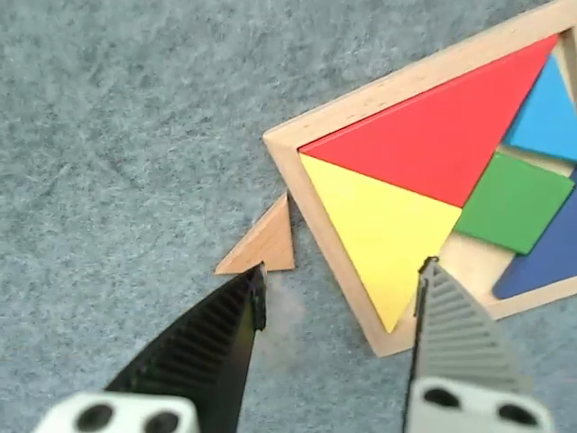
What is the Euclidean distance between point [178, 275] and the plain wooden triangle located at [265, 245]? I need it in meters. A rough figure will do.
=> 0.05
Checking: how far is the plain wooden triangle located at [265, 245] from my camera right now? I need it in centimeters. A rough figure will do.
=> 17
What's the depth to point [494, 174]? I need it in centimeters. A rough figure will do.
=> 15
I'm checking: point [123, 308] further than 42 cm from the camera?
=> Nope.
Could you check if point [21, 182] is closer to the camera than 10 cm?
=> Nope.
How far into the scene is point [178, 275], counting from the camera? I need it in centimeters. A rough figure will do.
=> 18
